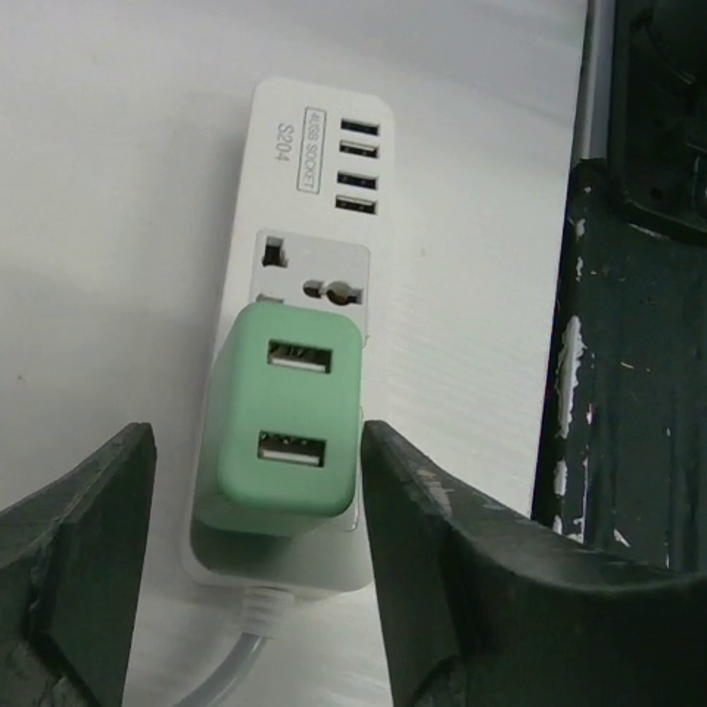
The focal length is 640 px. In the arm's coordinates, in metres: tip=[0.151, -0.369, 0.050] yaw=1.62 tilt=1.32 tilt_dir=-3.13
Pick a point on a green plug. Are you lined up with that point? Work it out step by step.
Green plug: pixel (280, 448)
Where the gripper would land if lowered straight down: (258, 434)
Error right in the picture ≈ 0.000 m
Error up in the picture ≈ -0.013 m
Picture right, in the arm's axes = (cos(yaw), sin(yaw)) = (cos(1.62), sin(1.62)) = (-0.049, 0.999)
Picture up, in the arm's axes = (-sin(yaw), cos(yaw)) = (-0.999, -0.049)
Move = error right · picture right + error up · picture up = 0.000 · (-0.049, 0.999) + (-0.013) · (-0.999, -0.049) = (0.013, 0.001) m
New position = tip + move = (0.151, -0.369) + (0.013, 0.001) = (0.164, -0.368) m
Distance to move = √(0.013² + 0.001²) = 0.013 m
Lined up (within 0.02 m)? 0.013 < 0.02, so yes
